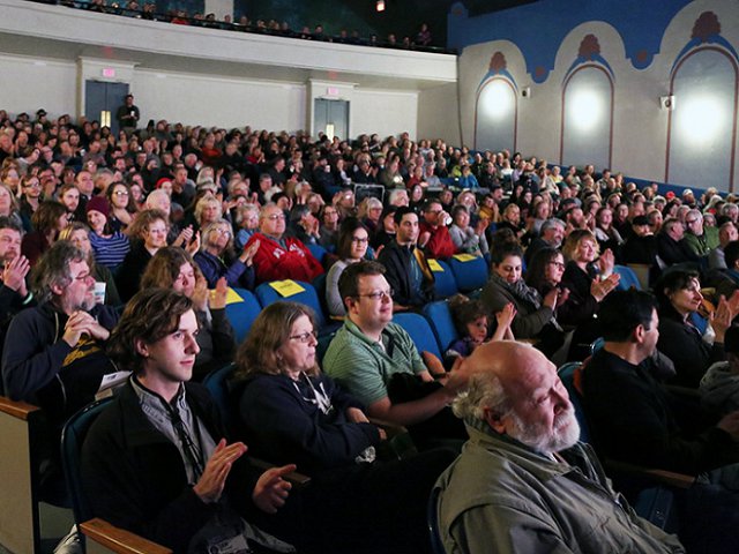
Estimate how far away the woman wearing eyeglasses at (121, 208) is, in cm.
542.6
